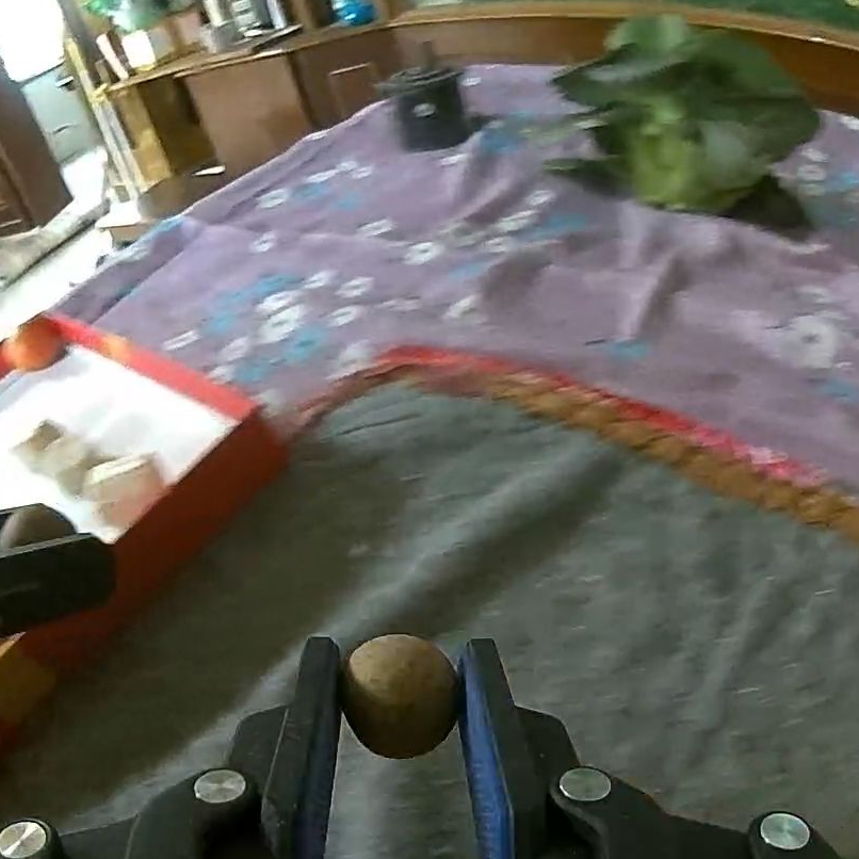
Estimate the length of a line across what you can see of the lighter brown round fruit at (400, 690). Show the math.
Actual span ≈ 2.2 cm
Opposite edges: (400, 634), (400, 758)
Span in the image = 758 - 634 = 124 px
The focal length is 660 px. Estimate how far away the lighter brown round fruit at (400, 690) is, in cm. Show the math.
Depth = focal length * actual span / span in the image = 660 * 2.2 / 124 = 11.7 cm
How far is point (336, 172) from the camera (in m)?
0.483
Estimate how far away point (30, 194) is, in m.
3.015
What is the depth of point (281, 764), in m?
0.079
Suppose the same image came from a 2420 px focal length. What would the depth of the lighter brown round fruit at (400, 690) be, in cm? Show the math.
Depth = focal length * actual span / span in the image = 2420 * 2.2 / 124 = 42.9 cm
